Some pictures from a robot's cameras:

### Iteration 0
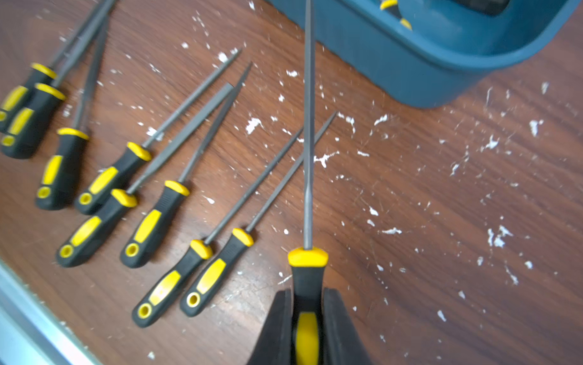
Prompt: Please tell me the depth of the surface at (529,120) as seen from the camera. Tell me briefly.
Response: The depth of the surface at (529,120) is 6.9 in.


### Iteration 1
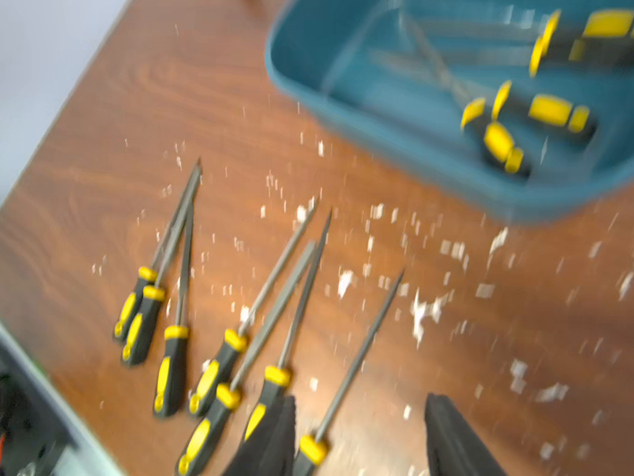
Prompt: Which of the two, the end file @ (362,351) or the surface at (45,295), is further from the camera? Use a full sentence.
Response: Checking the end file @ (362,351) against the surface at (45,295), the farther from the camera turns out to be the surface at (45,295).

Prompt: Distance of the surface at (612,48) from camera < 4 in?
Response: no

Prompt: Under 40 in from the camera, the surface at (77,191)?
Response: yes


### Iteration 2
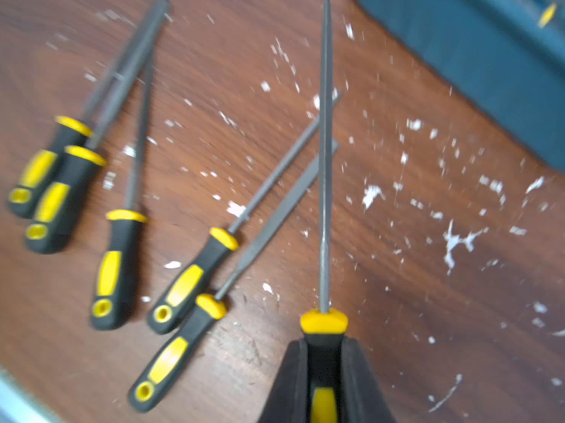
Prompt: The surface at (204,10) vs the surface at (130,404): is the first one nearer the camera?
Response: no

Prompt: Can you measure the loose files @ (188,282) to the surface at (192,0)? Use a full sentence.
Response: The segment joining the loose files @ (188,282) and the surface at (192,0) has a length of 8.0 in.

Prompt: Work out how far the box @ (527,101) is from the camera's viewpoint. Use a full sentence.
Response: The box @ (527,101) has a depth from the camera of 5.1 in.


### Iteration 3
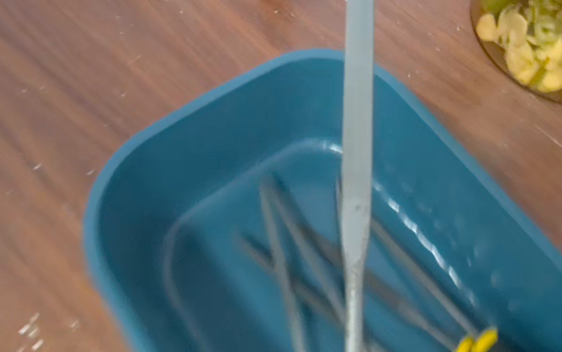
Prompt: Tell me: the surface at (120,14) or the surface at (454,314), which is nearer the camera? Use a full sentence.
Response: Of the surface at (120,14) and the surface at (454,314), the one in front from the camera's view is the surface at (454,314).


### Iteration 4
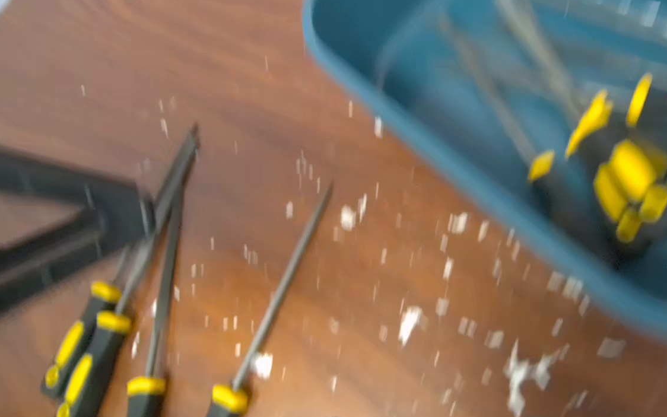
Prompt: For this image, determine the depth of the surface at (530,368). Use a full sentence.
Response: The camera sees the surface at (530,368) at a depth of 6.6 in.

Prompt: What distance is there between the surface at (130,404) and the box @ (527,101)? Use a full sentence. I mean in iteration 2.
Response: A straight line from the surface at (130,404) to the box @ (527,101) would be 10.4 in long.

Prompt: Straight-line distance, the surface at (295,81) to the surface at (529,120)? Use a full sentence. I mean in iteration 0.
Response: Between the surface at (295,81) and the surface at (529,120), the distance is 7.8 in.


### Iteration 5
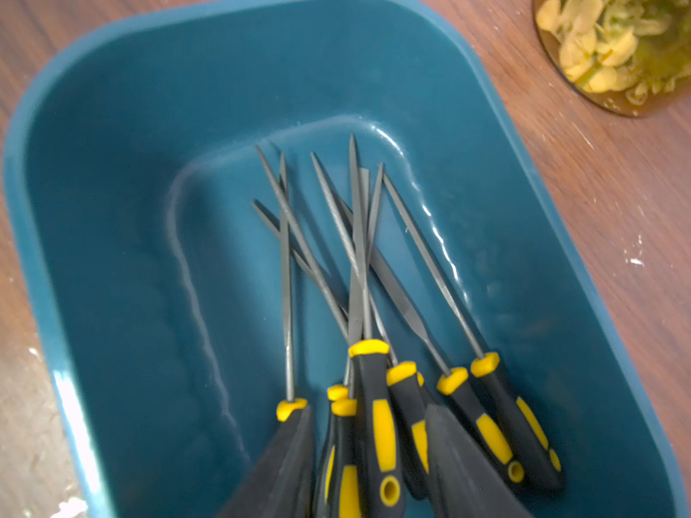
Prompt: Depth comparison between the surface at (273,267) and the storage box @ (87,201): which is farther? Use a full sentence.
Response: Of the two, the surface at (273,267) and the storage box @ (87,201), the farther is the surface at (273,267).

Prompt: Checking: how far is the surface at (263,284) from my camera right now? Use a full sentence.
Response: The surface at (263,284) has a depth from the camera of 6.1 in.

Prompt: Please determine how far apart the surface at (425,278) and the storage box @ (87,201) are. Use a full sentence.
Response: Taking depth into account, the surface at (425,278) and the storage box @ (87,201) are 6.0 in apart.

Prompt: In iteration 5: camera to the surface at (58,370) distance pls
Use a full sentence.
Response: As far as I can tell, the surface at (58,370) is 3.0 in from the camera.

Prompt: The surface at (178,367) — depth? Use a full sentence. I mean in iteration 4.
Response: Looking through the camera, the surface at (178,367) is about 9.8 in away.

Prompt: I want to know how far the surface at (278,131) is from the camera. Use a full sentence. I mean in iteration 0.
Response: Measured from the camera, the surface at (278,131) is 7.3 in away.

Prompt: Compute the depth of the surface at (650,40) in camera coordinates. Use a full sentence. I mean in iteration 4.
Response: As far as I can tell, the surface at (650,40) is 7.6 in from the camera.

